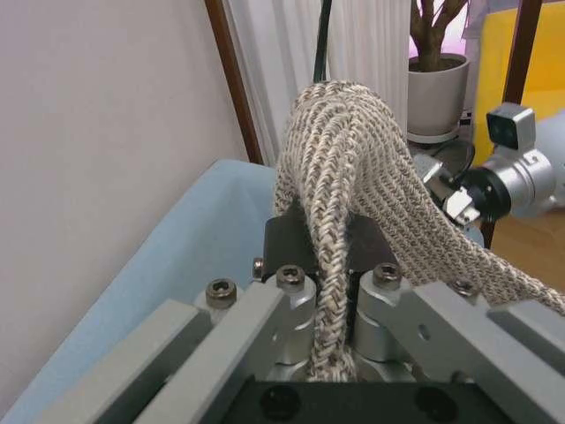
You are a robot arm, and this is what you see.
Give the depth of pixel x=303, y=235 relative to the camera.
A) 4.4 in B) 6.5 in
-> B
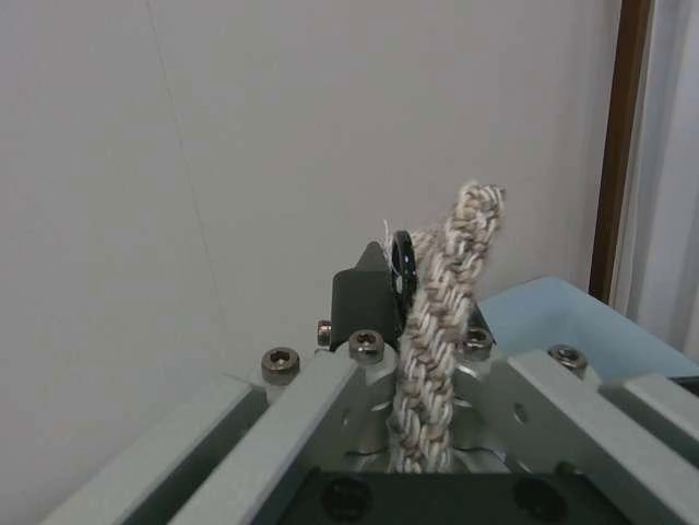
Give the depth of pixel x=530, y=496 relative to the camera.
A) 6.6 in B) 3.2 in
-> B
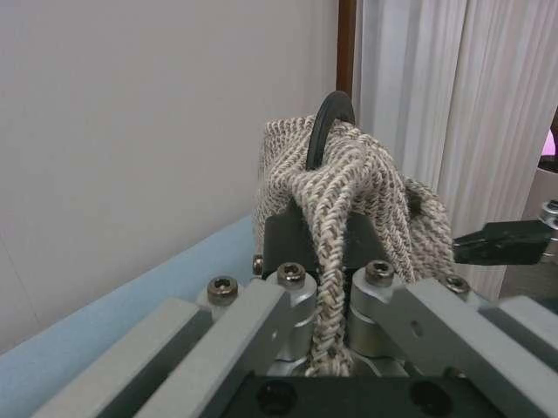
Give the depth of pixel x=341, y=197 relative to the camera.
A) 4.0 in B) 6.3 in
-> B
